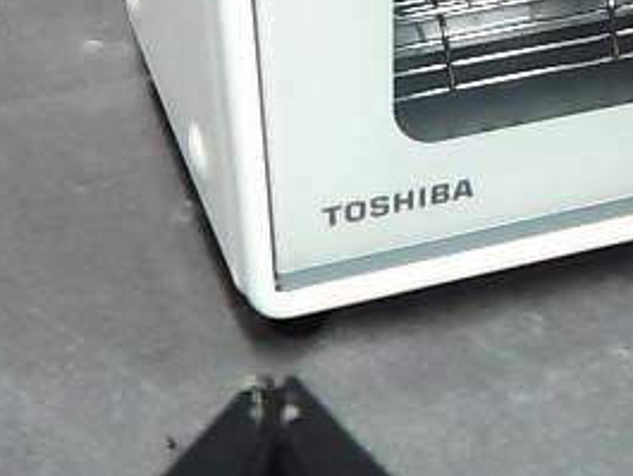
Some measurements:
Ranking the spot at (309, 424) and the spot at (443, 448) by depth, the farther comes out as the spot at (443, 448).
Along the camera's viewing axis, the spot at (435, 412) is 29.2 cm out.
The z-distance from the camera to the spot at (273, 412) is 11.8 cm.
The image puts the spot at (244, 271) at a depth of 27.9 cm.
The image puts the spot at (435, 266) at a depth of 29.0 cm.
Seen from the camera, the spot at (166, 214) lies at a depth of 37.3 cm.
